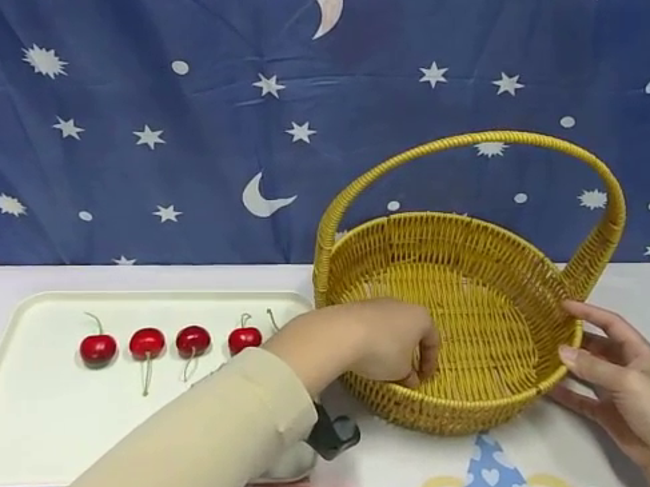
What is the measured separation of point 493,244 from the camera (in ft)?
2.300

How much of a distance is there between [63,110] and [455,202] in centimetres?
40.3

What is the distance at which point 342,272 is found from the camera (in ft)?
2.260

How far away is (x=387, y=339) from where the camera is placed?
19.96 inches

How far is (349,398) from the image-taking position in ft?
2.012

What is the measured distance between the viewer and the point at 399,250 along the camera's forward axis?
0.723 m

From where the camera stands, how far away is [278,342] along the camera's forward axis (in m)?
0.478

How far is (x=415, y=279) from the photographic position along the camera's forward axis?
0.725 m

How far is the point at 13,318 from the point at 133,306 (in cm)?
11.3

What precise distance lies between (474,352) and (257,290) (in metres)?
0.236

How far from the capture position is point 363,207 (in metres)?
0.684

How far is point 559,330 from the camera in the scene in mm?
647

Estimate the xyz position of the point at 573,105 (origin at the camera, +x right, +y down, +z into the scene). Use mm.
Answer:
(240, -148, 597)

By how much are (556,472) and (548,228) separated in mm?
284

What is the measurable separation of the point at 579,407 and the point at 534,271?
0.154 metres

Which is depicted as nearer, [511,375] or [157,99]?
[157,99]

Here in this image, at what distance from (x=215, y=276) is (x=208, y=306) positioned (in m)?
0.050

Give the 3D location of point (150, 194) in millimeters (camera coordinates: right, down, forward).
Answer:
(-176, -56, 650)

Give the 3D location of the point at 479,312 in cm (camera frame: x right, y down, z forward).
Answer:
(16.7, 8.2, 69.7)
